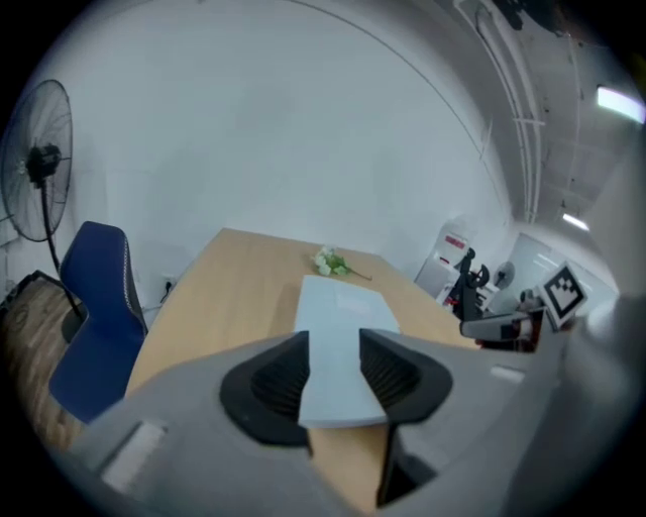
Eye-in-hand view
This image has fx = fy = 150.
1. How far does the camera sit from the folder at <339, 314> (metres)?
About 0.306 metres from the camera.
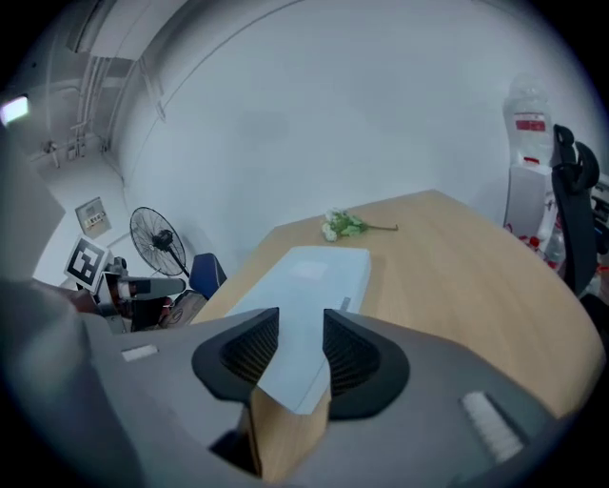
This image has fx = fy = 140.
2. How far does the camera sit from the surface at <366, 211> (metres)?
About 0.648 metres from the camera.
